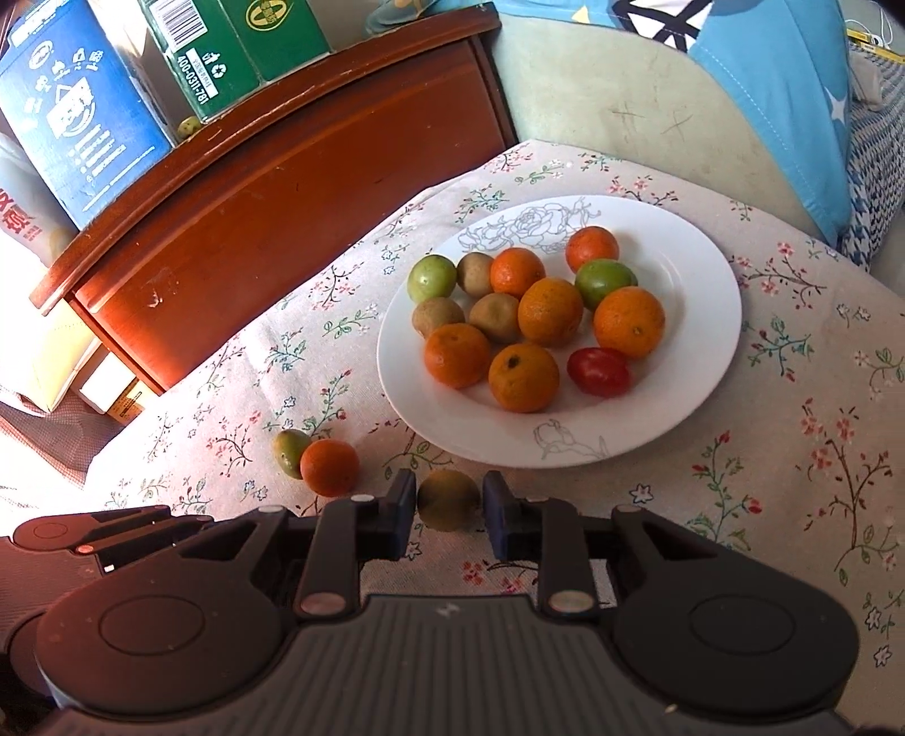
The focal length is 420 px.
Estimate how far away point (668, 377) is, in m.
0.17
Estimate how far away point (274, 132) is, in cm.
27.7
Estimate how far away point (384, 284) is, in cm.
31.2
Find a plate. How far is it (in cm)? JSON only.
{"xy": [671, 256], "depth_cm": 20.8}
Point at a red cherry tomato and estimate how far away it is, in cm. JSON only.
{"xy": [598, 371], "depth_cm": 17.1}
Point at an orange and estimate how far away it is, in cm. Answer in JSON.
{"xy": [629, 320], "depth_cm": 16.7}
